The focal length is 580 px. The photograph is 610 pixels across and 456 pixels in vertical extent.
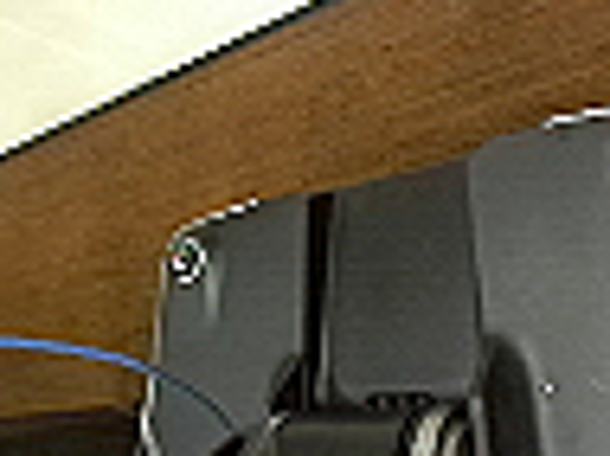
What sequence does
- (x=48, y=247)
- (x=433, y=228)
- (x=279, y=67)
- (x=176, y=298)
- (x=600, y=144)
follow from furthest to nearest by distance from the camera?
1. (x=48, y=247)
2. (x=279, y=67)
3. (x=176, y=298)
4. (x=433, y=228)
5. (x=600, y=144)

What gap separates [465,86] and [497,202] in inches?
12.48

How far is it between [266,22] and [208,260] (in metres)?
0.53

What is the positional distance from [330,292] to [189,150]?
23.62 inches

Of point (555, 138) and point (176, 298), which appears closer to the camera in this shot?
point (555, 138)

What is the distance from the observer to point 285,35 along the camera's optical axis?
103.1cm

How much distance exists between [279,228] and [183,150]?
0.55m

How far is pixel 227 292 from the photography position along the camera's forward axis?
0.69 metres

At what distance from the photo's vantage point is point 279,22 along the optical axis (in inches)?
40.76

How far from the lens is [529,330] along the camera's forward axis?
46.3 cm

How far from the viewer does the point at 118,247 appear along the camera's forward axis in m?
1.20

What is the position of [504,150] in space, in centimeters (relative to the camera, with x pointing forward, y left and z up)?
(51.3, -18.2, 7.1)

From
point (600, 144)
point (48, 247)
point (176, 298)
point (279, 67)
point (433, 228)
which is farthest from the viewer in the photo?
point (48, 247)

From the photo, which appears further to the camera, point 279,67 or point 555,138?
point 279,67

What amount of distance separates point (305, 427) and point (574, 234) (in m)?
0.27

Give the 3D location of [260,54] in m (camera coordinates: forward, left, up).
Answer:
(1.065, 0.081, 0.320)

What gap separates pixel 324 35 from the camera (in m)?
0.98

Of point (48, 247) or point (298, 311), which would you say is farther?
point (48, 247)

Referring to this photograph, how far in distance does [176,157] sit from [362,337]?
684 millimetres

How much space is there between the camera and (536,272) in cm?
47.1

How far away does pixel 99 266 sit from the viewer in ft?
4.02

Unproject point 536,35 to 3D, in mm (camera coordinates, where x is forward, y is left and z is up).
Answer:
(719, -301, 252)

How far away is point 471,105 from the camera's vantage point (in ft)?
2.43
